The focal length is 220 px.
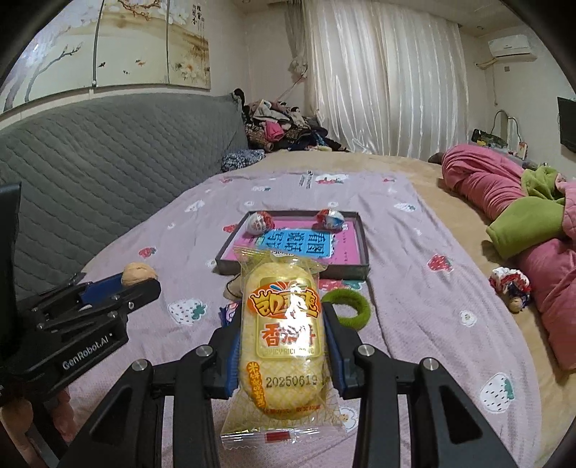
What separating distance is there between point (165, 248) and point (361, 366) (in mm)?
569

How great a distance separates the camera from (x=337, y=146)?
6.870 feet

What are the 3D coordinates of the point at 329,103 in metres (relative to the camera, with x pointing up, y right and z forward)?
(1.722, 0.504, 2.115)

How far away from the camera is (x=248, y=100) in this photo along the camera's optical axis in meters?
2.22

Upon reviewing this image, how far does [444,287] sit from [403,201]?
42.1cm

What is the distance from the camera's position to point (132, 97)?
640 millimetres

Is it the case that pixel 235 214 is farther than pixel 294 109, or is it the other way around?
pixel 294 109

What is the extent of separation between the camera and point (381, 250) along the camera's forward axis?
453mm

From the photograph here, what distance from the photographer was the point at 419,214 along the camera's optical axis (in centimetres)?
58.0

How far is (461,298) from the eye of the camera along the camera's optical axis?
11.63 inches

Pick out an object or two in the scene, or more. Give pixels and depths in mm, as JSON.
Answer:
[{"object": "yellow rice-cracker packet", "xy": [283, 342], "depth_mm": 86}, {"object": "walnut", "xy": [139, 273], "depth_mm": 153}]

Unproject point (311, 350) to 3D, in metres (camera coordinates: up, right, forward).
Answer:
(-0.041, 0.011, 0.085)

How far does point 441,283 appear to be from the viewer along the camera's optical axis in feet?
1.10

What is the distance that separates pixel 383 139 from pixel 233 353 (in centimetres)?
281.8

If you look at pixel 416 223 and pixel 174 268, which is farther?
pixel 416 223

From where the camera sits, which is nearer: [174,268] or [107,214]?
[174,268]

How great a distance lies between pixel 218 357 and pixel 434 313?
340 millimetres

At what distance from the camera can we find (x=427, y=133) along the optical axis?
2.08 meters
